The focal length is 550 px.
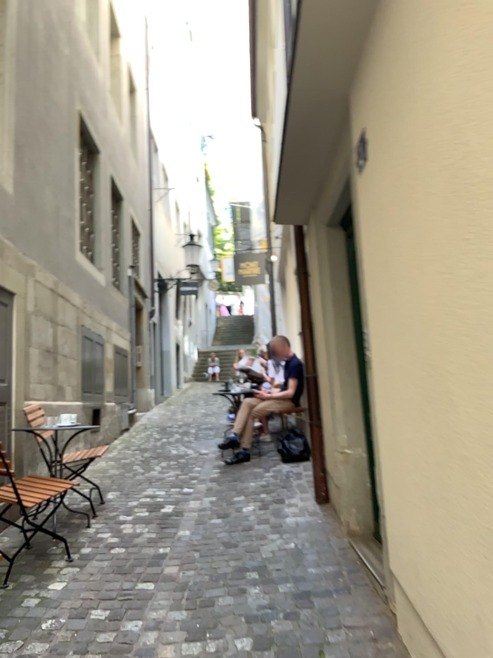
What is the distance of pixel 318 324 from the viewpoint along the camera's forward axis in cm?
401

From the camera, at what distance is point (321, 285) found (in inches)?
157

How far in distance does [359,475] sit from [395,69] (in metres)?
2.38

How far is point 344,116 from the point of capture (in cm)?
274

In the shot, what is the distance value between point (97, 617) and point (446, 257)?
2.34 m

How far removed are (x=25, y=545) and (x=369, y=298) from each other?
2700mm

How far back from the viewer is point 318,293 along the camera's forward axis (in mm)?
4020

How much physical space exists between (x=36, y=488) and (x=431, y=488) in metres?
2.43

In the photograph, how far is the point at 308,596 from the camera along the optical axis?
9.00 feet

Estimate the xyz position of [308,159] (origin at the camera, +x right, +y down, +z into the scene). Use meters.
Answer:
(0.36, -1.01, 3.33)

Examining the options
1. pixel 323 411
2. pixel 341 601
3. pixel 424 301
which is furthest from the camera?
pixel 323 411

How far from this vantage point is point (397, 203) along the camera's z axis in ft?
6.35

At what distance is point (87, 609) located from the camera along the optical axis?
274 centimetres

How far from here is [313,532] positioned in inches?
144

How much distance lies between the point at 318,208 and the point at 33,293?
2.52 meters

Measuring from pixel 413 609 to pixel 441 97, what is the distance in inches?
68.9

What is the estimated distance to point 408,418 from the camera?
196cm

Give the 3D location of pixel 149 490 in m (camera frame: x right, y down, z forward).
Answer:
(-0.88, 1.46, 4.93)

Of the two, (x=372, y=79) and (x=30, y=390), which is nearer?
(x=372, y=79)

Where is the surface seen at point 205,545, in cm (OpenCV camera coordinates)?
(-27, 140, 355)

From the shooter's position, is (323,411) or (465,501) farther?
(323,411)

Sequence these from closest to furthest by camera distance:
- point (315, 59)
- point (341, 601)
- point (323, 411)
point (315, 59)
point (341, 601)
point (323, 411)

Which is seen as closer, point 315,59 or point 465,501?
point 465,501
